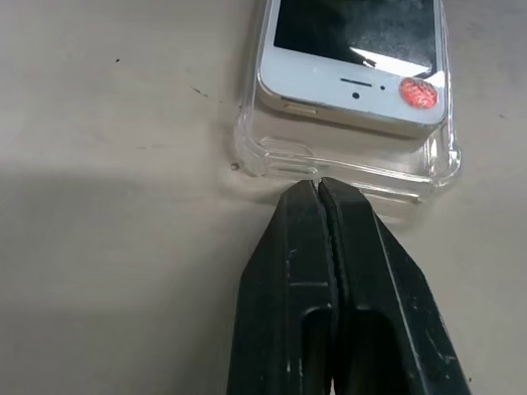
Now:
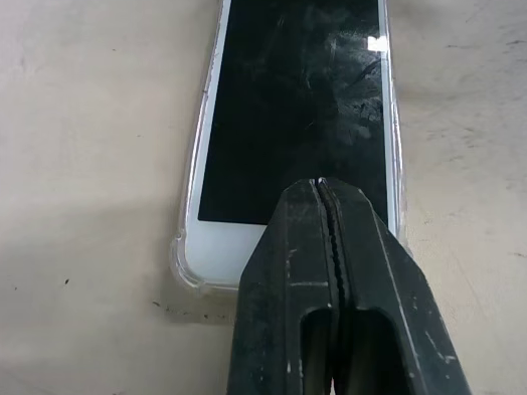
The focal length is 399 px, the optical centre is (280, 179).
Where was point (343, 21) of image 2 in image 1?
out of view
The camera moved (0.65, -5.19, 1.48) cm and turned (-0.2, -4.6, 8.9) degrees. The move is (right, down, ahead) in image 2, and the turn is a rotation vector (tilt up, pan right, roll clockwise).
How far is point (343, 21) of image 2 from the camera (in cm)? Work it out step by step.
Same point in image 1: out of view, so can't triangulate
Estimated depth ≈ 13.0 cm
